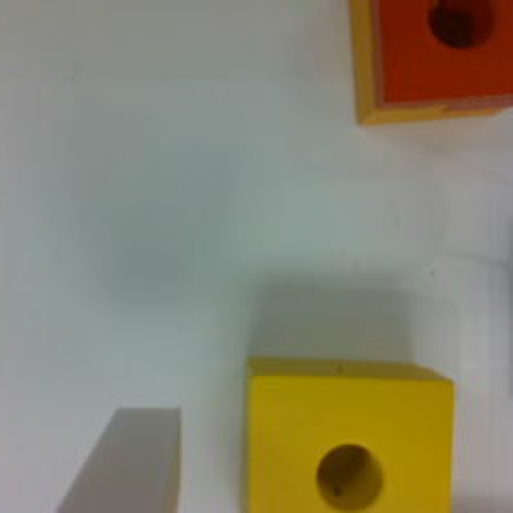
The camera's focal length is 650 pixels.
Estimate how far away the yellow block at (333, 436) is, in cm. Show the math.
True size ≈ 5.0 cm
Edges: (246, 436), (449, 436)
Size in the image = 449 − 246 = 203 px
Depth = focal length × true size ÷ size in the image = 650 × 5.0 ÷ 203 = 16.0 cm
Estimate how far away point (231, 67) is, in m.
0.19
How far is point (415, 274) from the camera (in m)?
0.19
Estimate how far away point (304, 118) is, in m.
0.19
